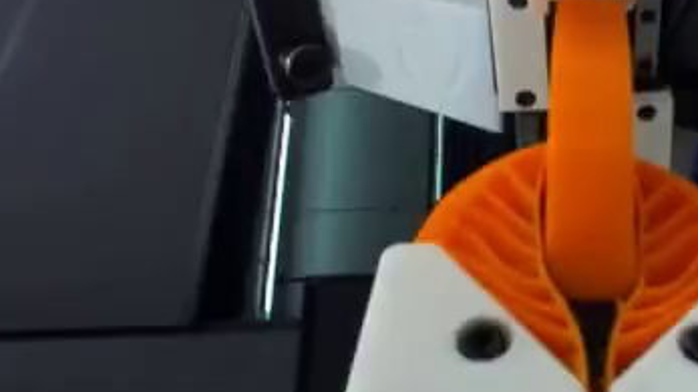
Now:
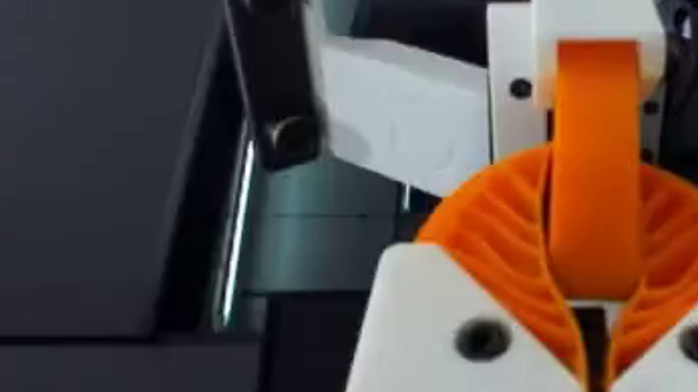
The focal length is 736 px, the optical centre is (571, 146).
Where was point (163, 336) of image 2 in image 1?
[205, 324]
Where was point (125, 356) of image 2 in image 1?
[170, 343]
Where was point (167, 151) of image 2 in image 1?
[201, 144]
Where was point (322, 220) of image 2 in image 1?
[355, 210]
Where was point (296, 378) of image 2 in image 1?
[334, 357]
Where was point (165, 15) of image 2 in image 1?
[193, 11]
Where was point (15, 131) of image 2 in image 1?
[55, 130]
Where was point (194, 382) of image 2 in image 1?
[236, 367]
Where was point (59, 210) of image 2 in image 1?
[100, 204]
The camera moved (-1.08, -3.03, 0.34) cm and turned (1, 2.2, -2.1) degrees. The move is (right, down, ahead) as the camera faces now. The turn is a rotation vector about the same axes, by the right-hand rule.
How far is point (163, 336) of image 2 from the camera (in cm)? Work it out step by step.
In image 1: (205, 324)
Lens distortion: small
With the camera's turn undone = (205, 324) rotated by (-1, -2.2, 2.1) degrees = (161, 327)
Parallax in y = 327 - 336 = -9 px, too small to triangulate
Depth ~ 213.4 cm
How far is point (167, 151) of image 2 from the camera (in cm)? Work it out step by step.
In image 1: (201, 144)
Lens distortion: small
With the camera's turn undone = (201, 144) rotated by (-1, -2.2, 2.1) degrees = (165, 143)
Parallax in y = 143 - 151 = -8 px, too small to triangulate
Depth ~ 236.7 cm
